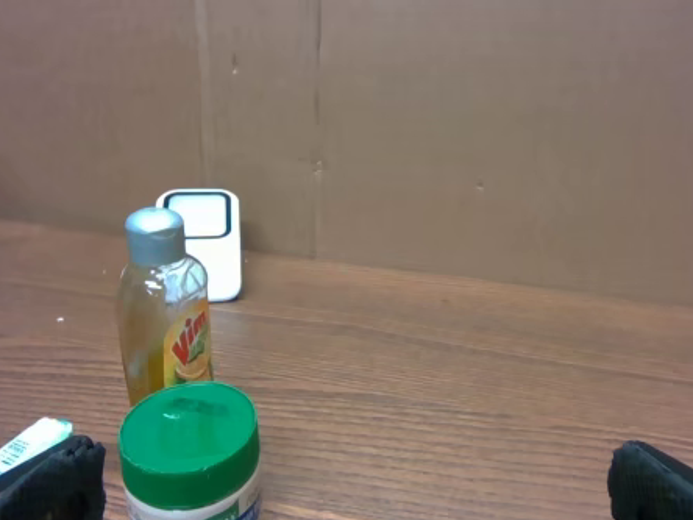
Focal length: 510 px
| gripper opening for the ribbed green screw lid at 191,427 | 6 cm. |
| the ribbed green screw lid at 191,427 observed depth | 25 cm. |
